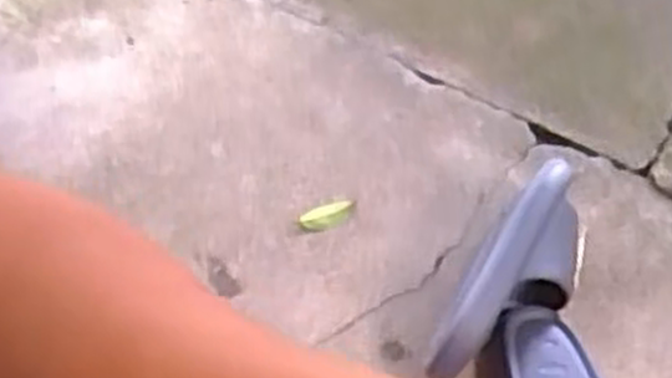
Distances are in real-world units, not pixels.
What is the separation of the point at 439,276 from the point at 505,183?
180 millimetres

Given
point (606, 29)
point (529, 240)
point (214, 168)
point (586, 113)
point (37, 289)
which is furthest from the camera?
point (606, 29)

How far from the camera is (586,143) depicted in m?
1.250

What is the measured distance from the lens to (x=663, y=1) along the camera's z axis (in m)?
1.509

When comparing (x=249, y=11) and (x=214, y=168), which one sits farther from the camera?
(x=249, y=11)

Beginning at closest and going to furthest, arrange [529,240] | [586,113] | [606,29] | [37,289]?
1. [37,289]
2. [529,240]
3. [586,113]
4. [606,29]

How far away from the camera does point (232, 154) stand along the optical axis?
1.140 metres

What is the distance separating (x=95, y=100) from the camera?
118.9cm

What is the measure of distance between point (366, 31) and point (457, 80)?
141 mm

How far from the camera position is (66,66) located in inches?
48.05

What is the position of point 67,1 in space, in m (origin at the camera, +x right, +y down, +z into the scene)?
(-0.370, -0.258, 1.287)

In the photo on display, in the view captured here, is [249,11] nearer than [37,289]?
No

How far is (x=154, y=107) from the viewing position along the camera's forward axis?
117.1 cm

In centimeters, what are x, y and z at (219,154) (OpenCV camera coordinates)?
(-13.9, -4.1, 114.4)

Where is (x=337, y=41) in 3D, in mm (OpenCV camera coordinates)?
(2, -201, 1303)

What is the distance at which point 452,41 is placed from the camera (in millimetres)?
1326

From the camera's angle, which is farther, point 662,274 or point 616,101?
point 616,101

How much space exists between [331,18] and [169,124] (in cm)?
31.0

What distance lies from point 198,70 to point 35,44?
220mm

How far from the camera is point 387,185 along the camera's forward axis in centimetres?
114.7

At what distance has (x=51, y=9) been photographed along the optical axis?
1239mm

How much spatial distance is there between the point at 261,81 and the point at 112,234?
2.991 ft

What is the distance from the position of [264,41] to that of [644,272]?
55.5 cm
